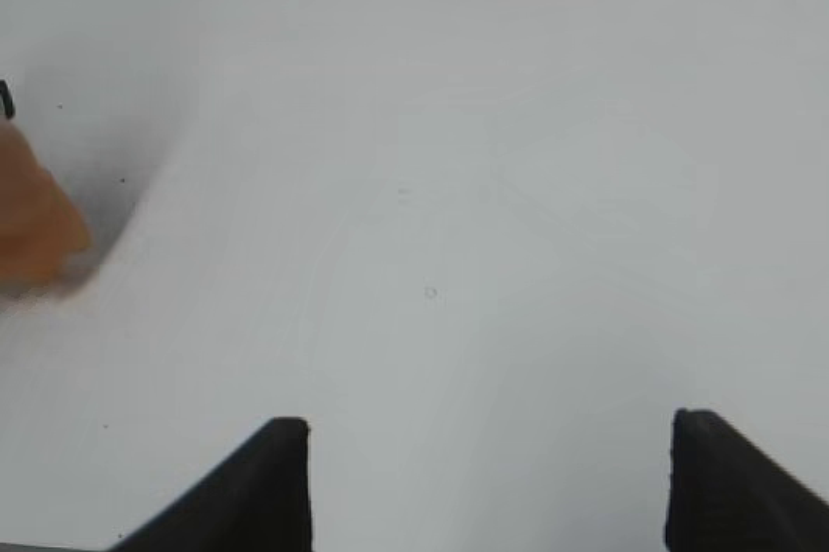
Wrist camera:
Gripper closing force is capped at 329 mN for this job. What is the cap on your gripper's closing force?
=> The closing force is capped at 329 mN.
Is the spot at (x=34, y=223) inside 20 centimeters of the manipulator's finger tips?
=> no
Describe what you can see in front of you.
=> I see a mostly bare, pale grey-white surface with a few tiny dark specks and faint marks on it. At the left edge there is a blurry orange-brown shape casting a shadow, with a small black thing just above it. My two dark gripper fingers show at the bottom of the view.
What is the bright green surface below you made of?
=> The surface is pale grey-white, not green.
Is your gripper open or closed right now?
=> My gripper is open, with a wide gap between its two fingers.
